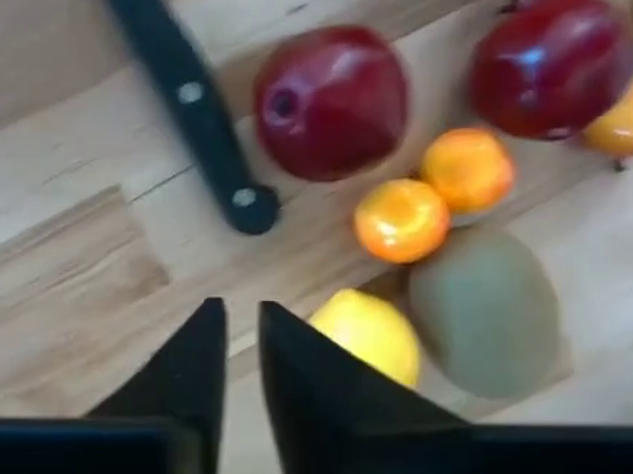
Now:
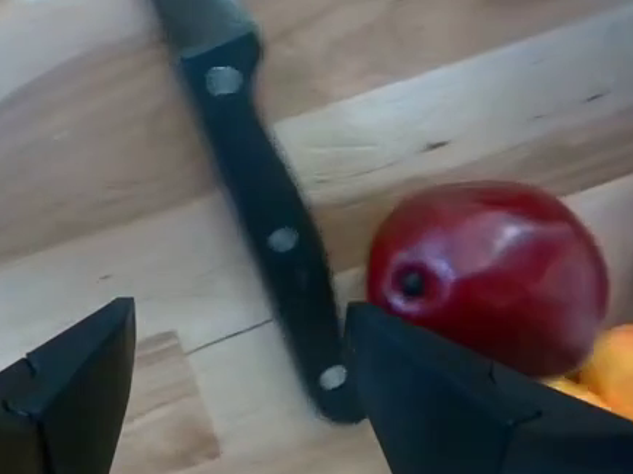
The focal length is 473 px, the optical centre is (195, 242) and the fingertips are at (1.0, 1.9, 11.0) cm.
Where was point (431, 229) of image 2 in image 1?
[292, 63]
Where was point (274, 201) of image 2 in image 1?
[178, 63]
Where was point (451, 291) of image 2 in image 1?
[307, 104]
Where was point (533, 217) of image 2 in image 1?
[359, 44]
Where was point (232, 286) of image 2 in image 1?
[158, 140]
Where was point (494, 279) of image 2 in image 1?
[333, 90]
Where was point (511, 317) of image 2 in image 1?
[346, 118]
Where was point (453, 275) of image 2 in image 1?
[307, 92]
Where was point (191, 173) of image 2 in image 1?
[110, 50]
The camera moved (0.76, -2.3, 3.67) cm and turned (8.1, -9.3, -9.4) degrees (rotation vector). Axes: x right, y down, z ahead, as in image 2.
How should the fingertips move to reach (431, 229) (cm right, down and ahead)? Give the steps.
In image 1: (292, 63)
Lens distortion: small
Corrected for the turn = (292, 63) rotated by (-8.1, 9.3, 9.4) degrees = (393, 153)
Shift in y = 153 - 229 = -76 px
Pixels from centre = 153 - 242 = -89 px
Depth = (focal length * move down - pixels from centre * move ahead) / shift = (473 * (-2.3) - (-89) * 3.67) / (-76) = (-1087.9 - (-326.63)) / (-76) = -761.27 / (-76) = 10.0 cm
Right of the camera = (x - centre x) * depth / focal length = (431 - 195) * 10.0 / 473 = 5.0 cm
Down from the camera = (y - centre y) * depth / focal length = (229 - 242) * 10.0 / 473 = -0.3 cm
From the fingertips = (right, down, depth) - fingertips = (5.0, -0.3, 10.0) - (1.0, 1.9, 11.0) = (4.0, -2.2, -1.0) cm
Between the fingers? no
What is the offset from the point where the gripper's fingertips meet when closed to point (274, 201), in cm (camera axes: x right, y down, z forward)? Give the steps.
In image 1: (178, 63)
Lens distortion: small
Corrected for the turn = (178, 63) rotated by (-8.1, 9.3, 9.4) degrees = (277, 140)
Shift in y = 140 - 201 = -61 px
Pixels from centre = 140 - 242 = -102 px
Depth = (focal length * move down - pixels from centre * move ahead) / shift = (473 * (-2.3) - (-102) * 3.67) / (-61) = (-1087.9 - (-374.34)) / (-61) = -713.56 / (-61) = 11.7 cm
Right of the camera = (x - centre x) * depth / focal length = (274 - 195) * 11.7 / 473 = 2.0 cm
Down from the camera = (y - centre y) * depth / focal length = (201 - 242) * 11.7 / 473 = -1.0 cm
From the fingertips = (right, down, depth) - fingertips = (2.0, -1.0, 11.7) - (1.0, 1.9, 11.0) = (1.0, -2.9, 0.7) cm
Between the fingers? no
